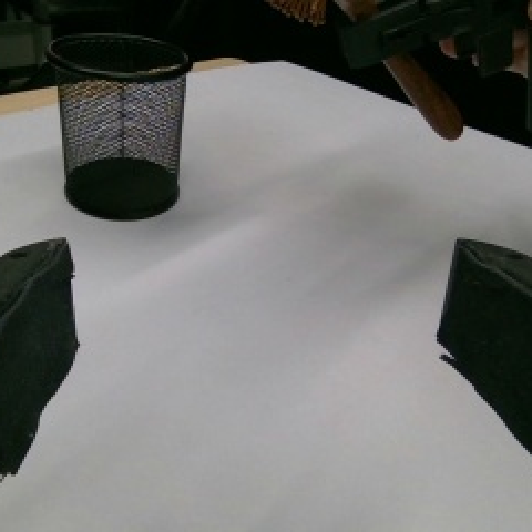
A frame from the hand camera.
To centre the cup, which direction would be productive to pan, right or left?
left
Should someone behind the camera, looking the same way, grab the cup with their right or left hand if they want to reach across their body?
right
